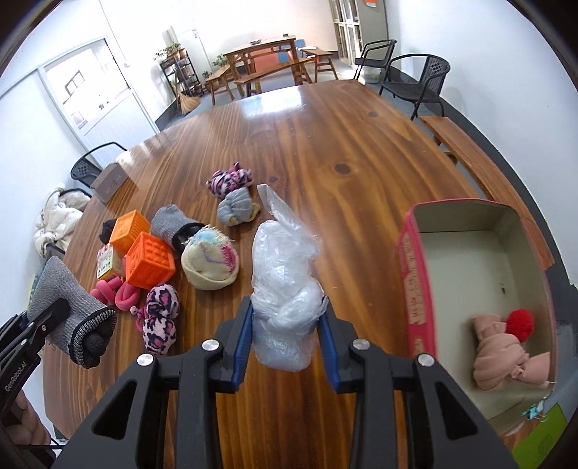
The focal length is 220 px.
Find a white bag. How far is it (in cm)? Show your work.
Pixel: (288, 297)
Edge pixels: (252, 277), (312, 277)
Size in the image = 312 - 252 = 60 px
Real size: about 2.9 cm
Distance from the camera = focal length * real size / size in the image = 220 * 2.9 / 60 = 10.6 cm
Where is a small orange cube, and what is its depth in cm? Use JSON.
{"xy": [149, 256], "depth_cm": 23.5}
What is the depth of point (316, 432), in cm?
15.2
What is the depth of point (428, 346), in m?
0.131
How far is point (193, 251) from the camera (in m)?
0.225
